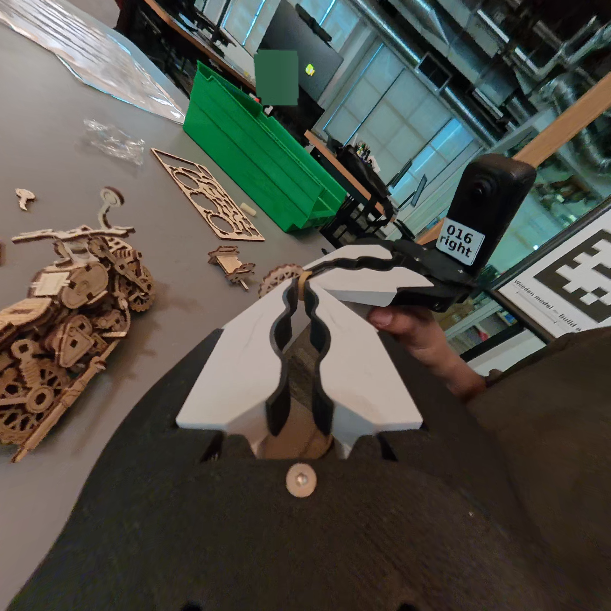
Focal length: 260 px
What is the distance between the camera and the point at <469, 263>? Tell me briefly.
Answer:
In camera coordinates, the point at <469, 263> has a depth of 22.3 cm.
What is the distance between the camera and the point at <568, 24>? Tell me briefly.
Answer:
In camera coordinates, the point at <568, 24> has a depth of 278.8 cm.
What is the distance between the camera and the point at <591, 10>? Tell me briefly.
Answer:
In camera coordinates, the point at <591, 10> has a depth of 257.2 cm.
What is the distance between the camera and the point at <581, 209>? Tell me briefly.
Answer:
In camera coordinates, the point at <581, 209> has a depth of 428.5 cm.
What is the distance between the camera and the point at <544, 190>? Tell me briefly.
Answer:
In camera coordinates, the point at <544, 190> has a depth of 474.7 cm.
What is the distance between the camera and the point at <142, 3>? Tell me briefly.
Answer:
In camera coordinates, the point at <142, 3> has a depth of 163.9 cm.
